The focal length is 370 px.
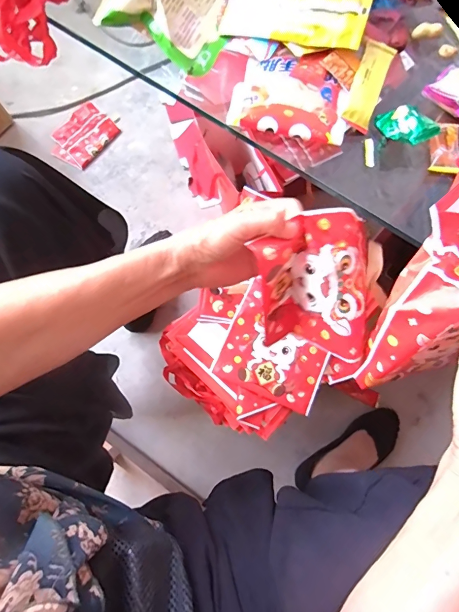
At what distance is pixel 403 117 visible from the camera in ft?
1.225

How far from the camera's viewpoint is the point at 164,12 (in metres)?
0.391

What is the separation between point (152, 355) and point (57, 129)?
0.627 metres

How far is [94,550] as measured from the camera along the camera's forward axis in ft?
0.886

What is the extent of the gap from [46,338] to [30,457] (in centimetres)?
16.3

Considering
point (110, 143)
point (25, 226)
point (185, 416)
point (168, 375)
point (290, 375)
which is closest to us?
point (25, 226)

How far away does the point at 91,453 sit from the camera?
0.430 metres

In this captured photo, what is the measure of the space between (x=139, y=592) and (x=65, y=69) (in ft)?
3.986

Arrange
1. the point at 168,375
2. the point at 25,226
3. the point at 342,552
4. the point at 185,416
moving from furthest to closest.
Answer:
1. the point at 185,416
2. the point at 168,375
3. the point at 25,226
4. the point at 342,552

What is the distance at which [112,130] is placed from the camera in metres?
0.958

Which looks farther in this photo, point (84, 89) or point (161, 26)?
point (84, 89)

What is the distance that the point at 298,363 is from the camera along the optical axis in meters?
0.537

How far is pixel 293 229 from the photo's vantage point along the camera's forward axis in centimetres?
33.7

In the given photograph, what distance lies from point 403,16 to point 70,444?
61.9cm

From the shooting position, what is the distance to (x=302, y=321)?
1.285 ft

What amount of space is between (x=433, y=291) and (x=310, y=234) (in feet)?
0.376

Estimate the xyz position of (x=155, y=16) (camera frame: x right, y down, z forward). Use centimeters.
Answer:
(-7.9, -31.0, 40.0)

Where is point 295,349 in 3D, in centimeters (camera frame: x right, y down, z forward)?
(9.5, 6.2, 54.2)

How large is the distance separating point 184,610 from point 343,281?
0.303 m

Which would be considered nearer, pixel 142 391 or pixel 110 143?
pixel 142 391

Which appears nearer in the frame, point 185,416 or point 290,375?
point 290,375

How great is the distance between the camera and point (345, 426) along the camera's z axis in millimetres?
761

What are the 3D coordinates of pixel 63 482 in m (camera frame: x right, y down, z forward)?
(-0.153, 0.162, 0.345)
